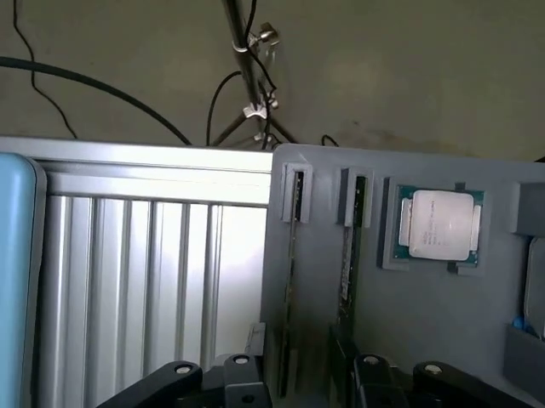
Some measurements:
depth of the surface at (264, 218): 8.9 inches
nearest to cam (the surface at (80, 145)|the surface at (205, 42)): the surface at (80, 145)
depth at the surface at (347, 49): 42.2 inches
the surface at (58, 85) camera distance: 42.3 inches
